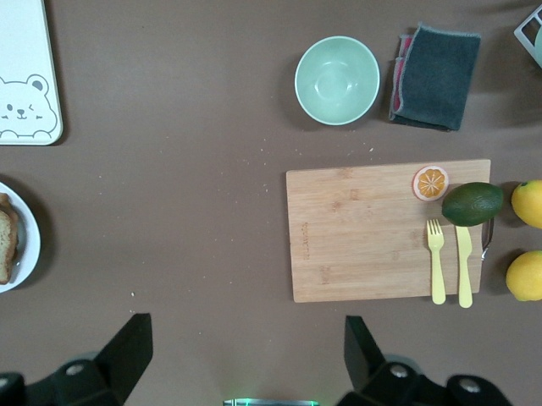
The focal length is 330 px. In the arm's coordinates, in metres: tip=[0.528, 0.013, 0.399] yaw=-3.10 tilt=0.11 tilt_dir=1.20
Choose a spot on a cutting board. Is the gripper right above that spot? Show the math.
Cutting board: pixel (356, 219)
Spot straight below the gripper: (274, 189)
Error right in the picture ≈ 0.137 m
Error up in the picture ≈ -0.050 m
Picture right, in the arm's axes = (cos(yaw), sin(yaw)) = (cos(-3.10), sin(-3.10)) = (-0.999, -0.042)
Picture up, in the arm's axes = (-sin(yaw), cos(yaw)) = (0.042, -0.999)
Move = error right * picture right + error up * picture up = 0.137 * (-0.999, -0.042) + (-0.050) * (0.042, -0.999) = (-0.139, 0.044) m
Target = tip + move = (0.528, 0.013) + (-0.139, 0.044) = (0.389, 0.057) m
Length of the move = sqrt((-0.139)^2 + 0.044^2) = 0.146 m
Lined up (within 0.02 m)? 0.146 >= 0.02, so no
